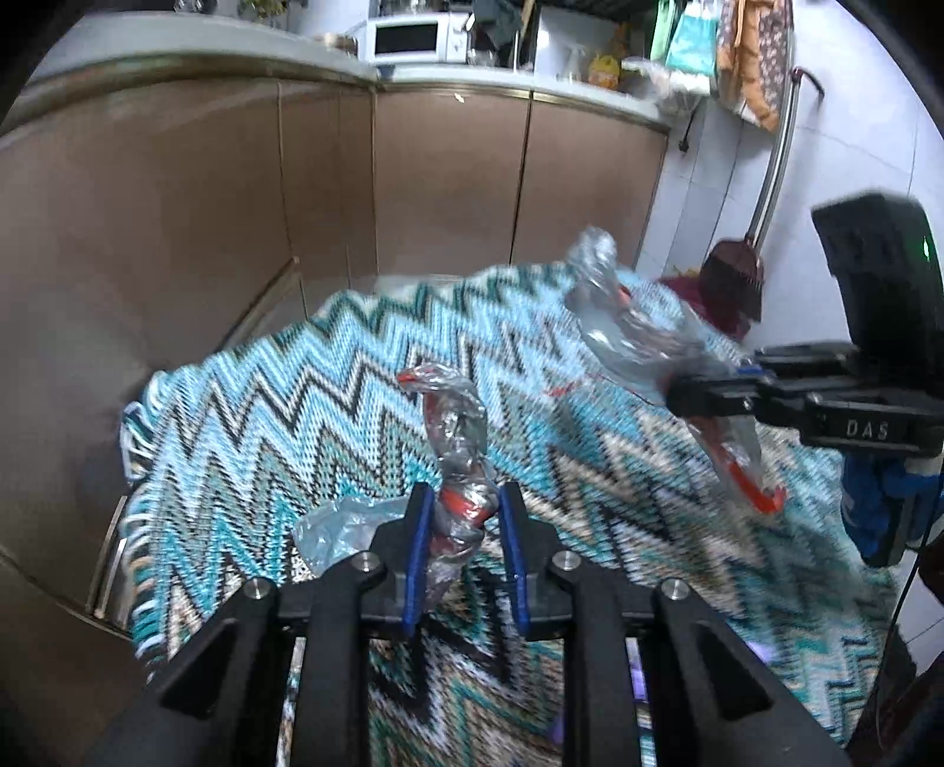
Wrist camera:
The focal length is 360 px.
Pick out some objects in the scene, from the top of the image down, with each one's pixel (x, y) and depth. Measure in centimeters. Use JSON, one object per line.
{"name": "brown cabinet", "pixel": [448, 163], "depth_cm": 91.0}
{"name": "brown cabinet", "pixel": [583, 169], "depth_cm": 90.8}
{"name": "brown cabinet", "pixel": [327, 171], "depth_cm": 58.6}
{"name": "zigzag patterned tablecloth", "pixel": [223, 453], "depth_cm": 19.6}

